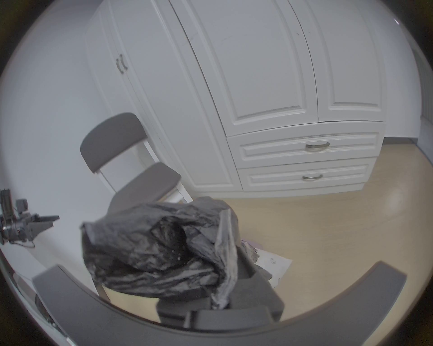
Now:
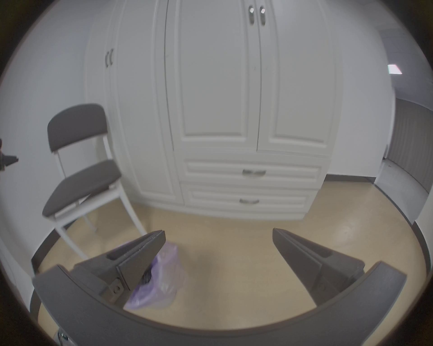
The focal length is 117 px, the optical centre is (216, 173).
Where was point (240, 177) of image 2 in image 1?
[302, 153]
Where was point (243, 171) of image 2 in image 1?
[306, 146]
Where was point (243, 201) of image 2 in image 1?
[306, 178]
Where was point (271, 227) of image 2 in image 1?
[333, 202]
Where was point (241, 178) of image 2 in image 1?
[303, 154]
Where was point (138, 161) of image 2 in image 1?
[188, 157]
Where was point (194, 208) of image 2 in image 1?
[253, 192]
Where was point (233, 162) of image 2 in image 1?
[294, 139]
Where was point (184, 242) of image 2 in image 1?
[250, 228]
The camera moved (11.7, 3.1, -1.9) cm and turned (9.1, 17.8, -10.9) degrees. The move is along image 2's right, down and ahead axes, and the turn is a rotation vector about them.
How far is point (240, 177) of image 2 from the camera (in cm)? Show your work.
Same point in image 1: (302, 153)
Lens distortion: too large to triangulate
Depth by eye ~ 56.5 cm
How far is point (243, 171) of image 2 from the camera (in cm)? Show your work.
Same point in image 1: (306, 146)
Lens distortion: too large to triangulate
Depth by eye ~ 54.7 cm
